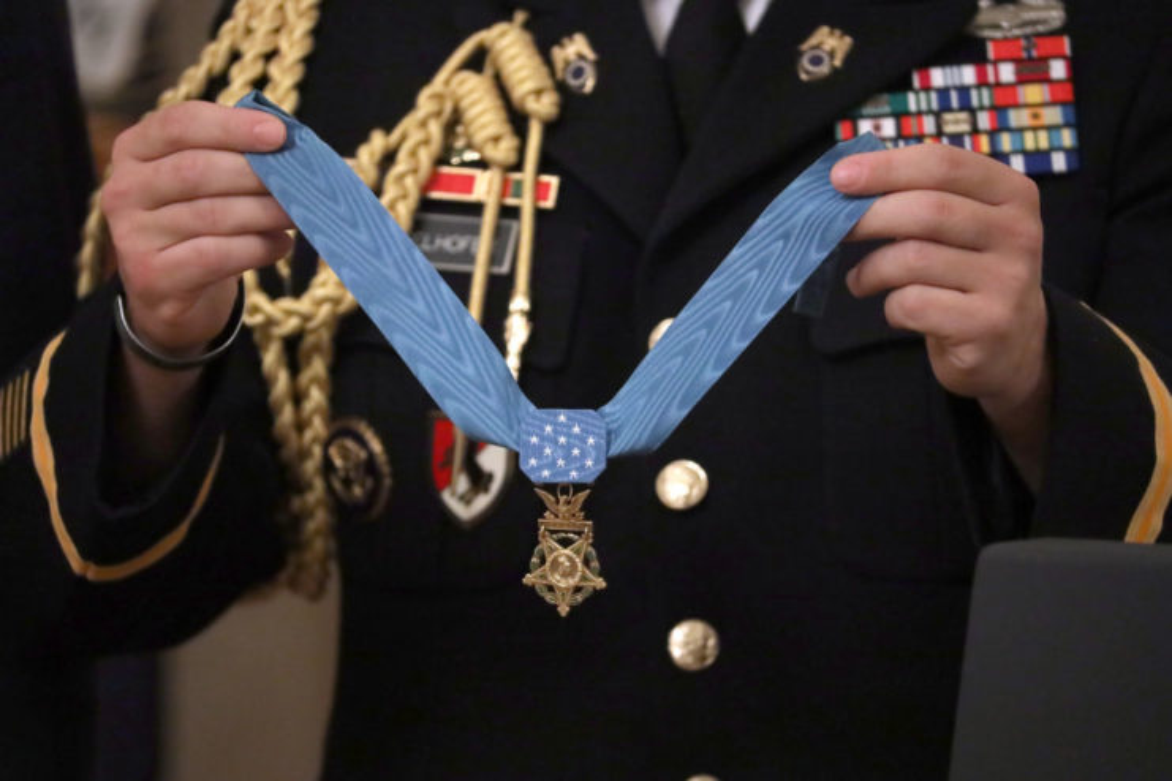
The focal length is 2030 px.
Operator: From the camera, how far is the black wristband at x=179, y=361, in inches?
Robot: About 39.5 in
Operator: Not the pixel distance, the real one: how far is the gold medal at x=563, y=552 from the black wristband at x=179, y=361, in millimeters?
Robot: About 231 mm
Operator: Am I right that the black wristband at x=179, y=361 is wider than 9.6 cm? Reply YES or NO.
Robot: NO
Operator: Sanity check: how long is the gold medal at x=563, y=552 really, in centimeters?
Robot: About 5.8 cm
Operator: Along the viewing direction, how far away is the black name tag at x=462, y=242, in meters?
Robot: About 1.132 m
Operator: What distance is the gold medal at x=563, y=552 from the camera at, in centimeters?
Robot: About 90.6 cm
